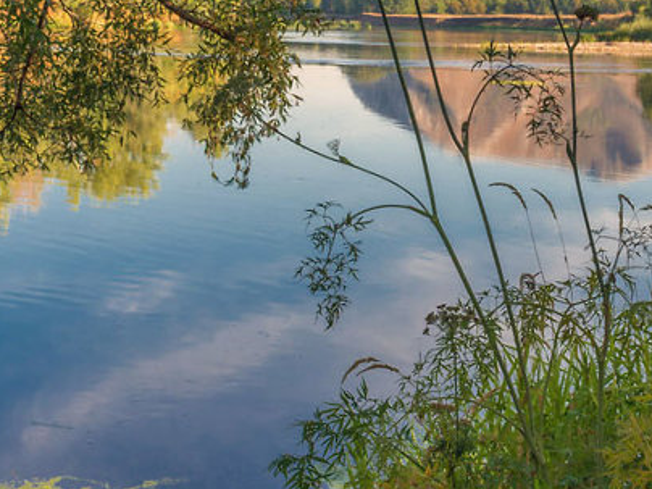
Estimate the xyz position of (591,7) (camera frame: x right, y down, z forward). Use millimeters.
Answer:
(735, -656, 2881)

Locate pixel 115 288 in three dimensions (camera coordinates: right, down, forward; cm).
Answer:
(-259, 53, 1330)

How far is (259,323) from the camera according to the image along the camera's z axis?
40.1 feet

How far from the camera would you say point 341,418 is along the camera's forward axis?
4.29 meters

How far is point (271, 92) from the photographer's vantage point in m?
6.89

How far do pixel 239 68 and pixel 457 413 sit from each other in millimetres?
3821

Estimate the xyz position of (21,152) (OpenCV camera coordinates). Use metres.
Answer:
(-2.05, -0.63, 7.24)

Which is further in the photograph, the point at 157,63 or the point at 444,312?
the point at 157,63

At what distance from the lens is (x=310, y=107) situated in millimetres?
25507

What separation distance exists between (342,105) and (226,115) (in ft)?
64.5

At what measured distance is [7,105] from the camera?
697 centimetres

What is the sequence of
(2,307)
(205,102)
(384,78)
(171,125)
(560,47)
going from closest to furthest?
(560,47) < (205,102) < (2,307) < (171,125) < (384,78)

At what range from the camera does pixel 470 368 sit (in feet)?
14.8

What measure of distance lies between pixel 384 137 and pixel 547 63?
544 inches

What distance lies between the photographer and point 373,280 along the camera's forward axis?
44.1ft

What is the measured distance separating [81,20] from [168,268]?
281 inches

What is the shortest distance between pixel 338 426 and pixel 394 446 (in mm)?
318

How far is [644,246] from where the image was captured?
3.82 meters

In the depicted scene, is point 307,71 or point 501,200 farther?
point 307,71

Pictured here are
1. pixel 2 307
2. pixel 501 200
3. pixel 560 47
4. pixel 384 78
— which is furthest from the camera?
pixel 384 78

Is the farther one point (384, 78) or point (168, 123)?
point (384, 78)

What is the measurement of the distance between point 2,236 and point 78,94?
9.02 m

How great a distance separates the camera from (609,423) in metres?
3.76
